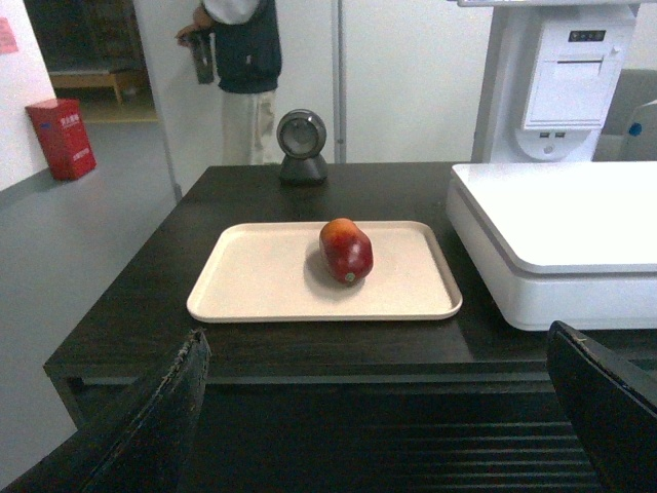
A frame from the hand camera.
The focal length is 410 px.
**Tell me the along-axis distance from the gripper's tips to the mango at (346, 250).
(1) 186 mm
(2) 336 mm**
2

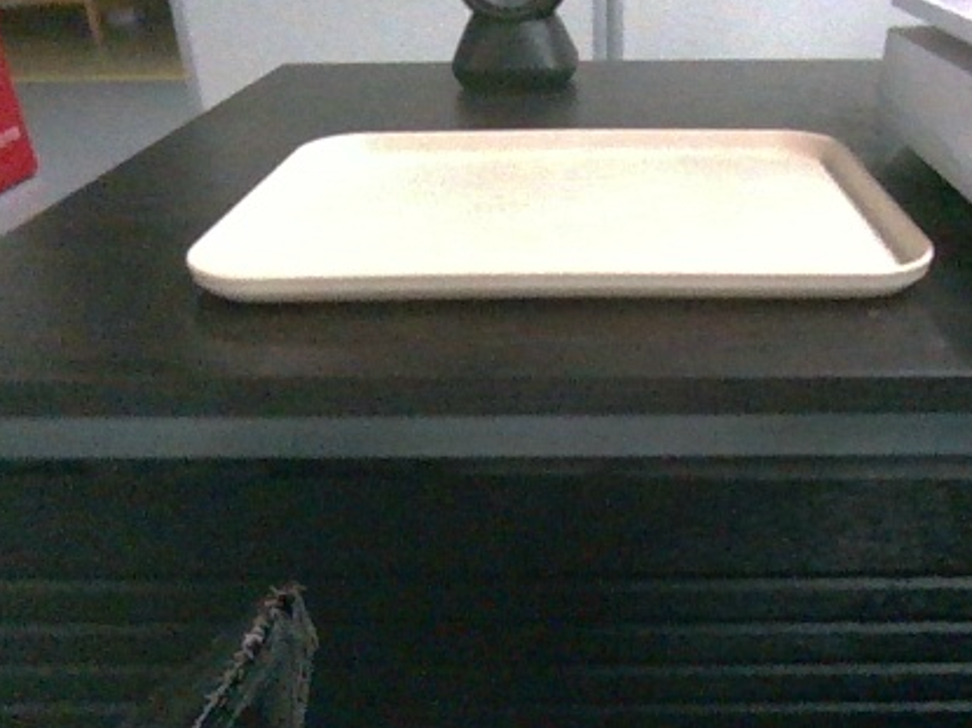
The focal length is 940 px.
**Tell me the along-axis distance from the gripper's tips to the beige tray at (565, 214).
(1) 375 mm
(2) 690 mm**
1

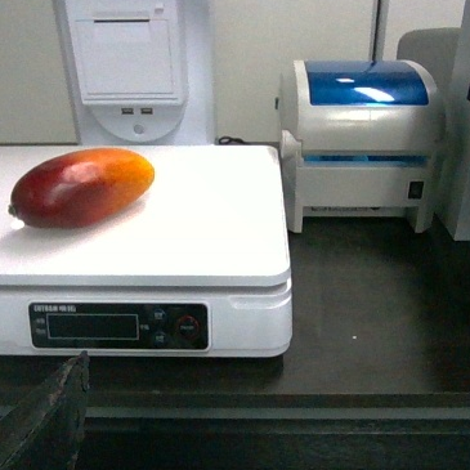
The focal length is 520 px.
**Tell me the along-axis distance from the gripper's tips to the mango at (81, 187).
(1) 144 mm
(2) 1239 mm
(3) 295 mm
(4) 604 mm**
3

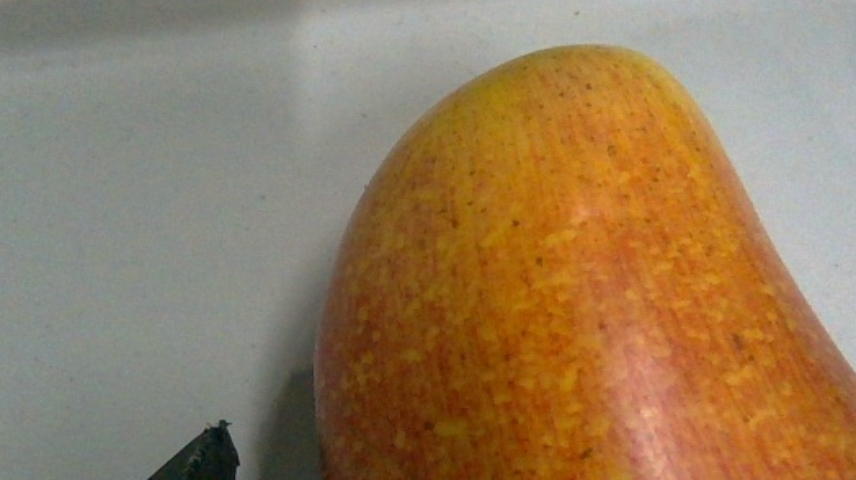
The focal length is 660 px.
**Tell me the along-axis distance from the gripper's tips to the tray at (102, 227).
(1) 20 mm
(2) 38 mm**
2

